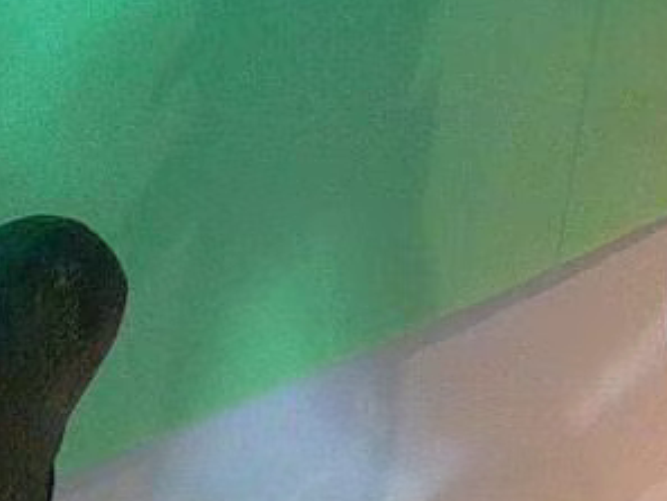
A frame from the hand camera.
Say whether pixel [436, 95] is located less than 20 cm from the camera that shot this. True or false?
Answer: False.
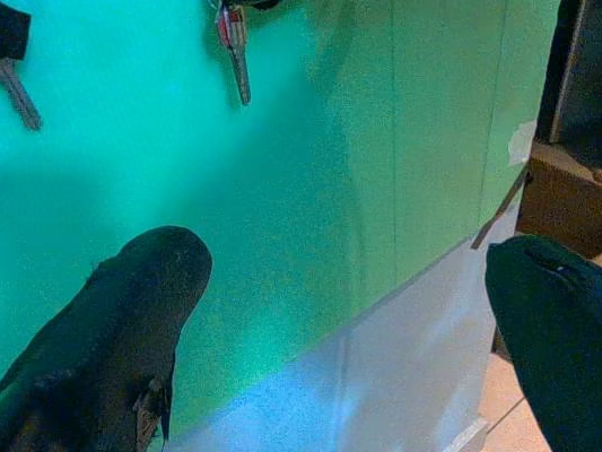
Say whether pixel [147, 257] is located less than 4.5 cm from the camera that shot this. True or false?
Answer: False.
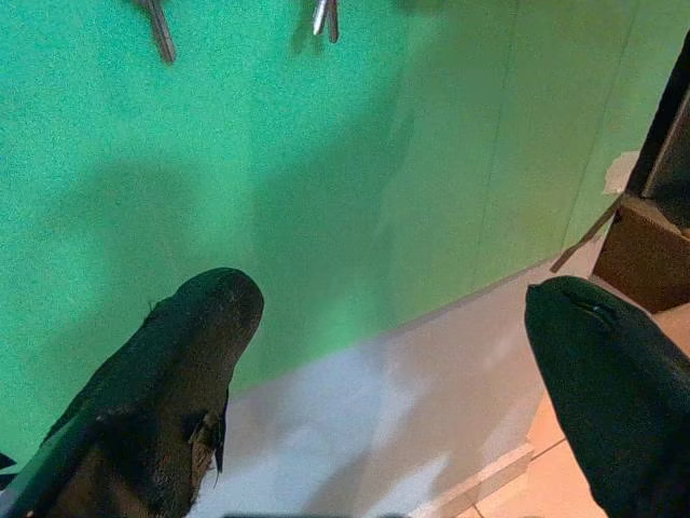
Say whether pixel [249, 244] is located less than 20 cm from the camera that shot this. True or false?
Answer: False.
